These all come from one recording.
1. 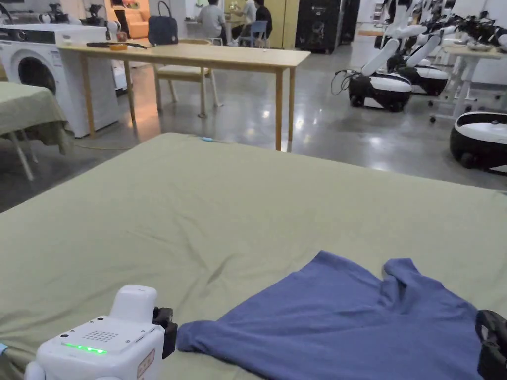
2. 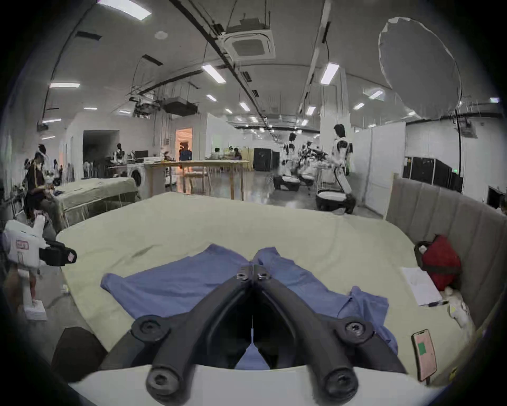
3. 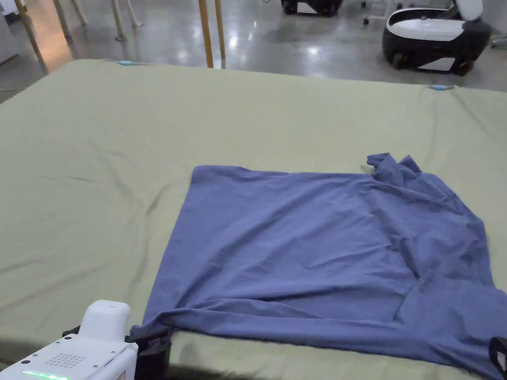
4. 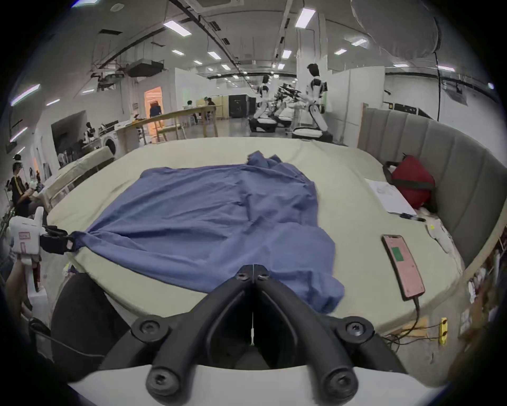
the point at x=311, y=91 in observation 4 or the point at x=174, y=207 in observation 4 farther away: the point at x=311, y=91 in observation 4
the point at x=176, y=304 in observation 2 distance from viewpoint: 0.3 m
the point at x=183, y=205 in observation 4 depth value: 0.4 m
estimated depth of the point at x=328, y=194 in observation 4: 0.4 m
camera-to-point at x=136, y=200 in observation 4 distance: 0.4 m
